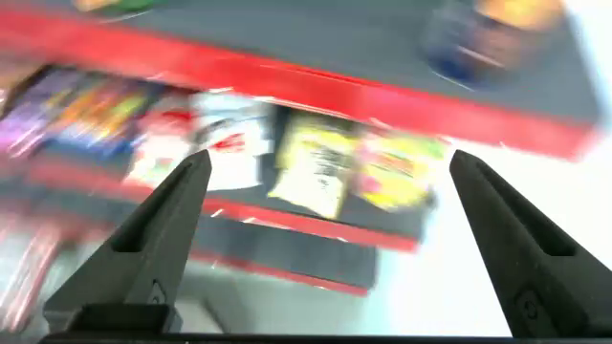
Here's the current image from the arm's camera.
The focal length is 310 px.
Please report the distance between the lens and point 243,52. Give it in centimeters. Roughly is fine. 29 cm from the camera.
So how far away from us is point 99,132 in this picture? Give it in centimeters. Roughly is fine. Estimated at 68 cm.
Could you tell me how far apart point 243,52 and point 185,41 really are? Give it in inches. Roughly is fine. I'd say 2 in.
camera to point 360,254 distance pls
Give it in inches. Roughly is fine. It's 43 in away.
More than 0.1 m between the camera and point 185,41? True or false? True.
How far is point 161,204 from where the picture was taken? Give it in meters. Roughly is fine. Its depth is about 0.09 m.
